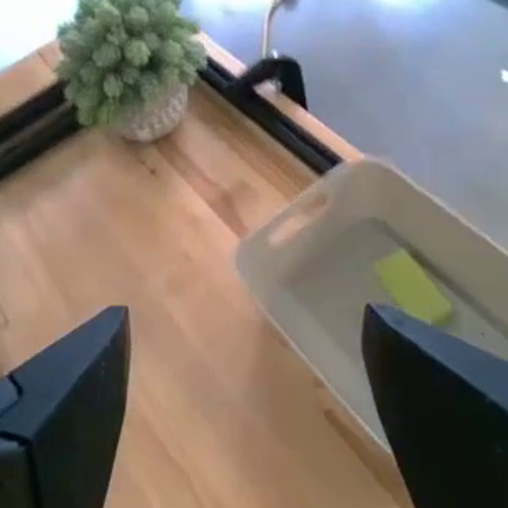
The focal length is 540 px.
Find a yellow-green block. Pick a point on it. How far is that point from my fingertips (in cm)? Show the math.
Where the fingertips would meet: at (254, 325), depth ≈ 10.9 cm
Yellow-green block: at (411, 288), depth ≈ 40.9 cm
Forward = object depth - fingertip depth = 40.9 - 10.9 = 30.0 cm
Right of the fingertips ≈ 14.8 cm
Down from the fingertips ≈ 2.3 cm
Total distance = √(forward² + right² + down²) = √(30.0² + 14.8² + 2.3²) = 33.5 cm
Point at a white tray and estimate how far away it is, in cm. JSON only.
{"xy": [363, 216], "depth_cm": 44.8}
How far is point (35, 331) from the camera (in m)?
0.48
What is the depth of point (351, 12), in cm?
197.4
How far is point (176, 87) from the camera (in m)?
0.52
